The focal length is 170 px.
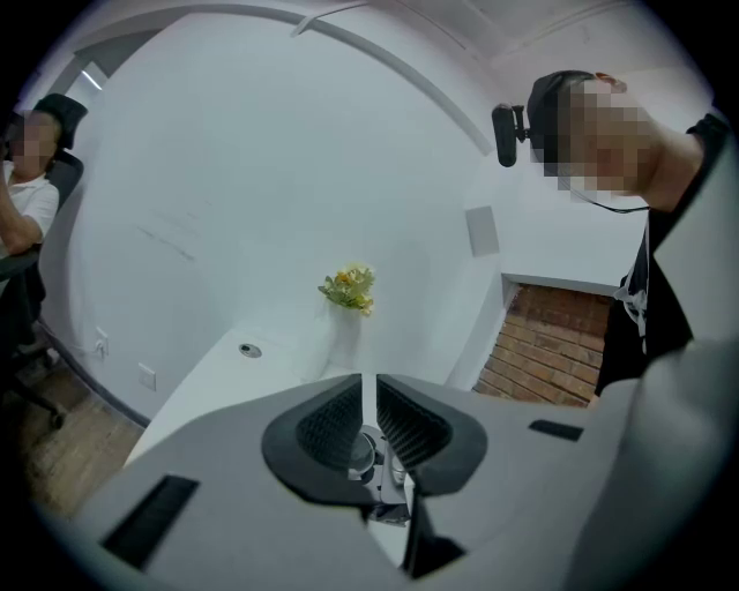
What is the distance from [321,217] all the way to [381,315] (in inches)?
16.19

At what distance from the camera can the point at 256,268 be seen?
486 mm

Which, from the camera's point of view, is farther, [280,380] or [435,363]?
[435,363]

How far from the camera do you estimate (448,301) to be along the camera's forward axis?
0.78 meters

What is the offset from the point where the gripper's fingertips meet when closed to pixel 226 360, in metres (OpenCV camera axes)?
(-0.362, 0.114, 0.236)

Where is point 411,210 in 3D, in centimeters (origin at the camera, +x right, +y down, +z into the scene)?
(16.7, -32.9, 63.9)

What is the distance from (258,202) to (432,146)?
77.0 cm

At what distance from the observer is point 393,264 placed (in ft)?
2.12

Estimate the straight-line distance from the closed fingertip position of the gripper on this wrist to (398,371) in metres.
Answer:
0.70

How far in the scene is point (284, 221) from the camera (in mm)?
493

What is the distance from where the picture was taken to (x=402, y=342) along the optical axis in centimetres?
71.7

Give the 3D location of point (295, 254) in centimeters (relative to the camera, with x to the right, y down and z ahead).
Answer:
(-23.5, -12.5, 52.1)

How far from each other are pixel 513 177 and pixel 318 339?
1.18 meters

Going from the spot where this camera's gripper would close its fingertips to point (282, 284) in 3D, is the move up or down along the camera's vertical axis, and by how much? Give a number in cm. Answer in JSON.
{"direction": "up", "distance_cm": 8.3}

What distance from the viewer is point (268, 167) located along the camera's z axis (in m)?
0.44

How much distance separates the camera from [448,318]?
770 mm

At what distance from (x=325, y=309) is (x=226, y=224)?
16.31 inches

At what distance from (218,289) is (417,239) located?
0.73 m

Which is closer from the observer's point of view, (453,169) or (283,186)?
(283,186)

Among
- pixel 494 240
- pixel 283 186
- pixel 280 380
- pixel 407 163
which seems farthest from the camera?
pixel 494 240

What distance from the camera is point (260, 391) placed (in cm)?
32.5

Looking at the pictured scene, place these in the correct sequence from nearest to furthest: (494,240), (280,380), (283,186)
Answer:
(280,380) → (283,186) → (494,240)

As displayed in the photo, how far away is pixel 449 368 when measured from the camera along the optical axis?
0.66 metres

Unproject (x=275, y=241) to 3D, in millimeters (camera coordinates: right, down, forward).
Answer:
(-293, -163, 494)

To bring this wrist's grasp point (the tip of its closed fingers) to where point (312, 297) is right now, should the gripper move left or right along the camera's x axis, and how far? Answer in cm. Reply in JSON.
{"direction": "left", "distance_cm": 19.6}

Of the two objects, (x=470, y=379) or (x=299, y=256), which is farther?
(x=470, y=379)

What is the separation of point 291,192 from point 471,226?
79.3 centimetres
